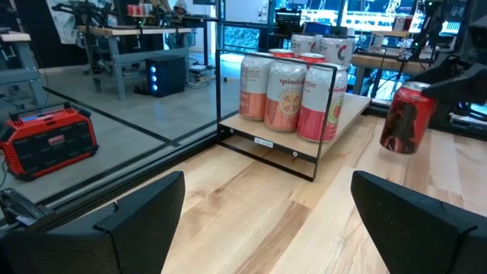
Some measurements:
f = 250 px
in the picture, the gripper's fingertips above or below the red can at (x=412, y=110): below
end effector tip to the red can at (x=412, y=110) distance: 37 cm
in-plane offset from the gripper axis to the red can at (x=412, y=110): right: 25 cm, down: 3 cm
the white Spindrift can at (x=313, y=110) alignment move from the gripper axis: right: 9 cm, down: 3 cm
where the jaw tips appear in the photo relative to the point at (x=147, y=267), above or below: above
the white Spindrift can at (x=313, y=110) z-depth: 38 cm
